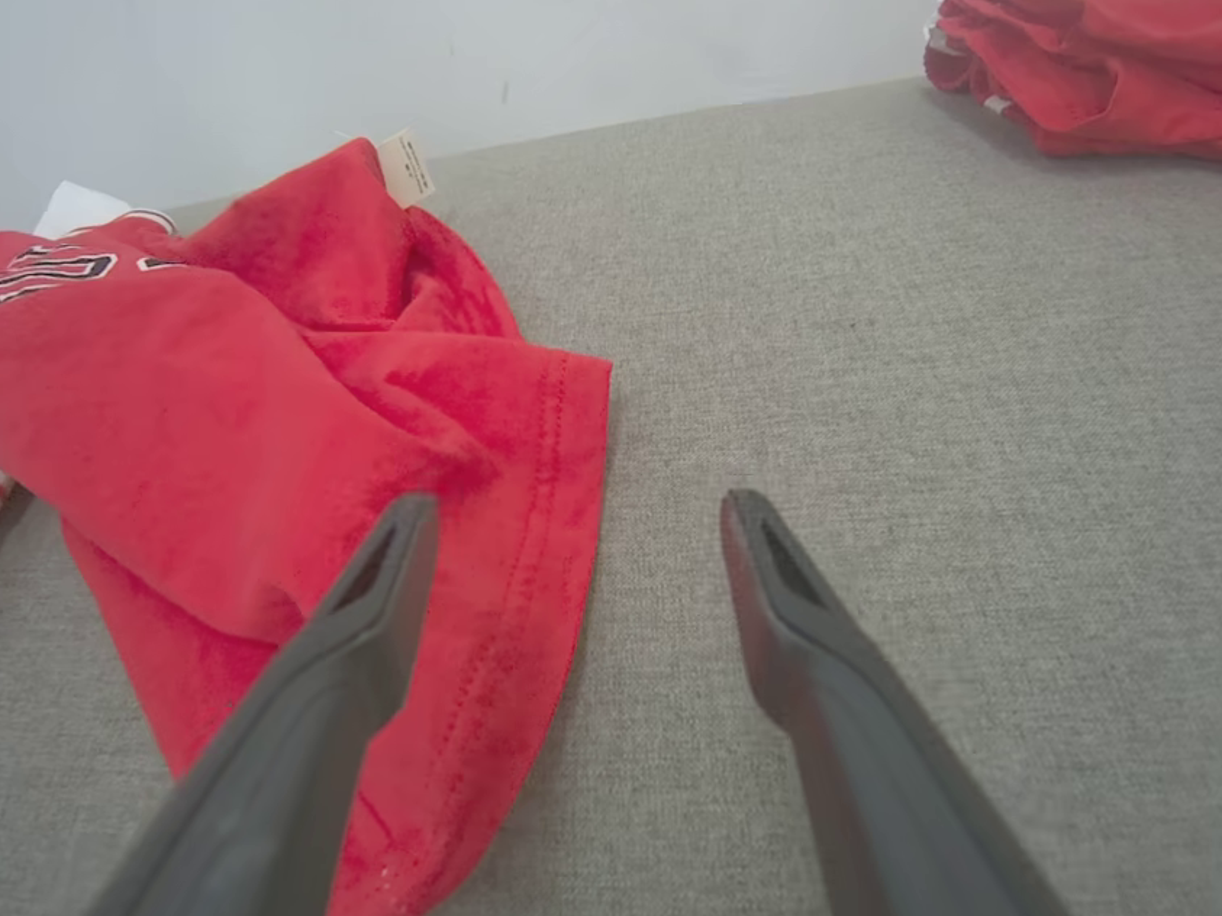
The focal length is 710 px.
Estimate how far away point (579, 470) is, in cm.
17.8
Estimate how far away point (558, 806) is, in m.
0.14
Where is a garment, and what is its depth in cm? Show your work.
Position in the image: (245, 377)
Edge pixels: (102, 609), (542, 348)
Size in pixels = √((542 − 102)² + (609 − 348)²) = 512 px
Actual size ≈ 13.2 cm
Distance from the camera = focal length × actual size ÷ size in pixels = 710 × 13.2 ÷ 512 = 18.3 cm
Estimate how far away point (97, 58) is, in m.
0.56
